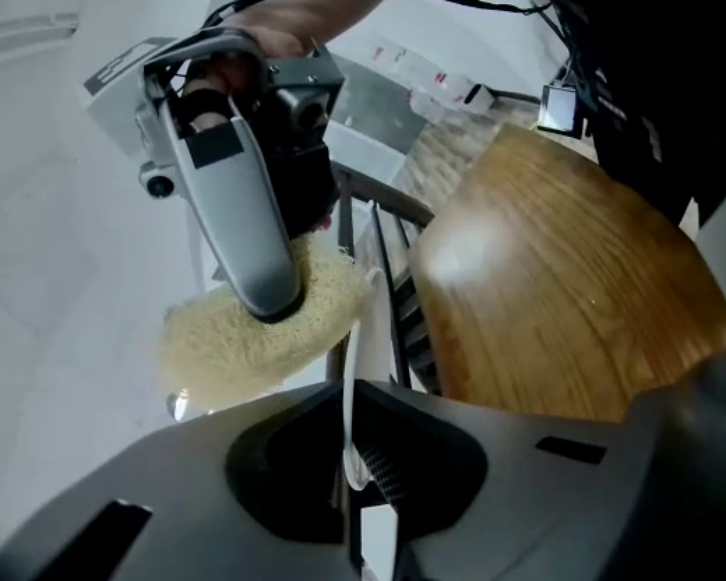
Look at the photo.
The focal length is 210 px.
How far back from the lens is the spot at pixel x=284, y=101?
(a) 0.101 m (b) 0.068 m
(a)
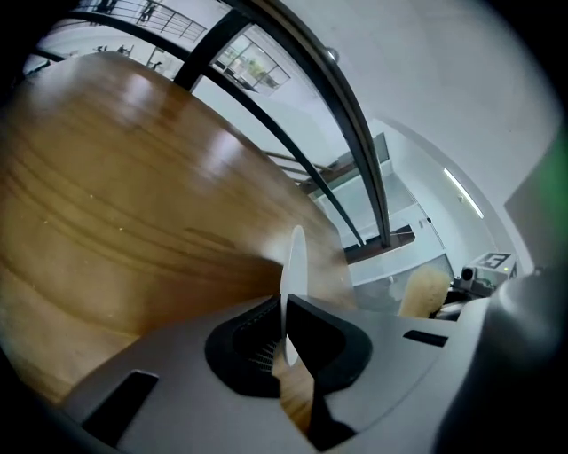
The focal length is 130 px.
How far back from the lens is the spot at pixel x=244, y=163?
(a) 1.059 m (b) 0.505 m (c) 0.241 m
(c)
